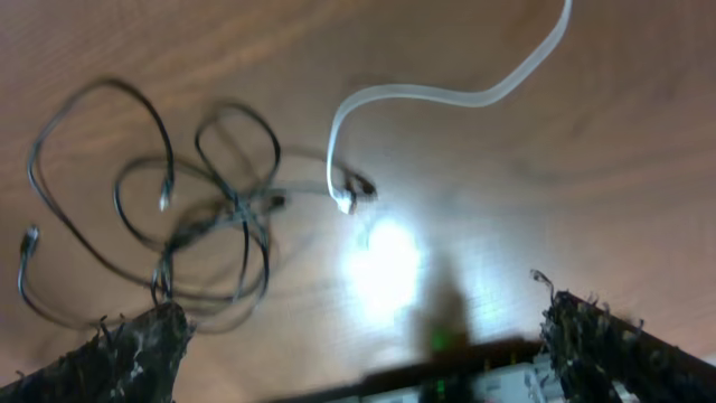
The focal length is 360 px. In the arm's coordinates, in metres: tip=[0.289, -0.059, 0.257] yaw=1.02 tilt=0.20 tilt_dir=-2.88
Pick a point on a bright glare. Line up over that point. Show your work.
Bright glare: pixel (386, 263)
Going straight down, the gripper lands at: (397, 157)
Gap right in the image ≈ -0.007 m
Gap up in the image ≈ -0.117 m
Image right, in the arm's axes = (cos(yaw), sin(yaw)) = (cos(1.02), sin(1.02)) = (0.523, 0.852)
Image up, in the arm's axes = (-sin(yaw), cos(yaw)) = (-0.852, 0.523)
Move = gap right × image right + gap up × image up = -0.007 × (0.523, 0.852) + (-0.117) × (-0.852, 0.523) = (0.096, -0.067) m
Goal = tip + move = (0.289, -0.059) + (0.096, -0.067) = (0.385, -0.126) m
Length of the move = √(0.096² + (-0.067)²) = 0.117 m
Already lined up (within 0.02 m)? 0.117 ≥ 0.02, so no
